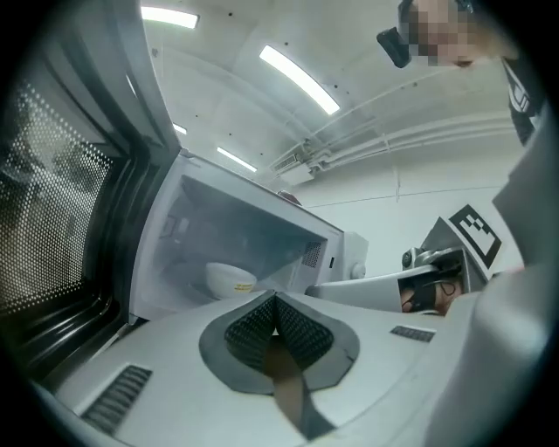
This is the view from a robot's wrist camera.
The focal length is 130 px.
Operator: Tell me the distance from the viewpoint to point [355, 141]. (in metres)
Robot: 2.16
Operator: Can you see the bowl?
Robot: yes
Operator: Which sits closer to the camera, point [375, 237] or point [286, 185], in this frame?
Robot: point [375, 237]
